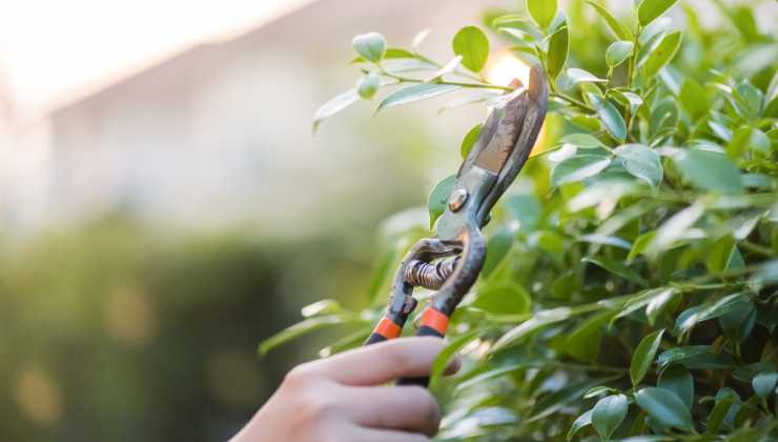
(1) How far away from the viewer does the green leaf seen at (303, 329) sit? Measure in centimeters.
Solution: 70.0 centimetres
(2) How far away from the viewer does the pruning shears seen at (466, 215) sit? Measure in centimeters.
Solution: 55.1 centimetres
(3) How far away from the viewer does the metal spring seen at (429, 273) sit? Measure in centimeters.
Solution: 54.8 centimetres
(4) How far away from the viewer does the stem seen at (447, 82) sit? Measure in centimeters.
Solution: 56.9 centimetres
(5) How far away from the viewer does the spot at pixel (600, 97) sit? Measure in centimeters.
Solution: 56.6 centimetres
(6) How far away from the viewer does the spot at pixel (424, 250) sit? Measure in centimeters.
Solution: 56.9 centimetres
